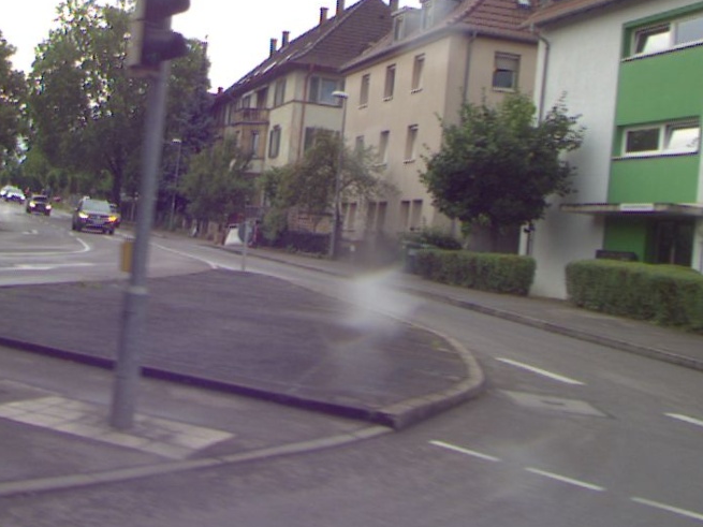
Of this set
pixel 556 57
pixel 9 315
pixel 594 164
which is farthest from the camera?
pixel 556 57

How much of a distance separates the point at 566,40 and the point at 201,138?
4454cm

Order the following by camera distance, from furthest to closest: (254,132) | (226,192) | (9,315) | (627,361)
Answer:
1. (254,132)
2. (226,192)
3. (627,361)
4. (9,315)

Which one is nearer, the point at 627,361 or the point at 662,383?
the point at 662,383

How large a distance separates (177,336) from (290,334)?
1796 millimetres

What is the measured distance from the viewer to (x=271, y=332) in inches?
482

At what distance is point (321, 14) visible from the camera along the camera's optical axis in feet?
233

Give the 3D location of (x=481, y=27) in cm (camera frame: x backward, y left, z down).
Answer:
(-4224, -491, -888)

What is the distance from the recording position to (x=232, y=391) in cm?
833

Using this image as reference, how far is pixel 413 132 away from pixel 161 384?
37697 mm

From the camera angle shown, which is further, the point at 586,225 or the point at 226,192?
the point at 226,192

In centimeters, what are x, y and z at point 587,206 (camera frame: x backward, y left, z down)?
(-3036, -629, -153)

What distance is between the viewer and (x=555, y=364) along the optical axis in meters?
14.7

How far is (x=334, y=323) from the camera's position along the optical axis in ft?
46.4

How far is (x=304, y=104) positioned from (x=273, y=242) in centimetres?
1686

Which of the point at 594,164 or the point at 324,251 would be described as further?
the point at 324,251

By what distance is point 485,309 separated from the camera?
77.3 feet

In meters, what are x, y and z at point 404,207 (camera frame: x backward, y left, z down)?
(-45.34, -2.06, -2.27)

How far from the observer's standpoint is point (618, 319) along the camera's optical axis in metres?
23.9

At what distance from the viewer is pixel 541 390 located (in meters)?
11.9

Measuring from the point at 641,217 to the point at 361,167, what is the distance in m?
17.8

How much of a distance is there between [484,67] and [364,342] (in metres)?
31.6

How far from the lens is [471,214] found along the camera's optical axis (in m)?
32.4
